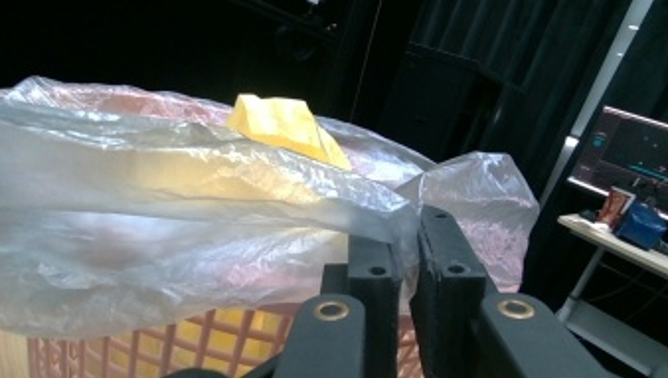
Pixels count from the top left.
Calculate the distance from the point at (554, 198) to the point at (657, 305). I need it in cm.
roughly 60.0 centimetres

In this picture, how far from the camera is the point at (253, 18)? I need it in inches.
roughly 58.8 inches

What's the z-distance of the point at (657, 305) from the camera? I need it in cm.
roughly 163.0 centimetres

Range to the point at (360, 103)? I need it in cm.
roughly 164.2 centimetres

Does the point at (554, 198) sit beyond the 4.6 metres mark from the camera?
no

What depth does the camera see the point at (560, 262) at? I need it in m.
roughly 1.924 metres

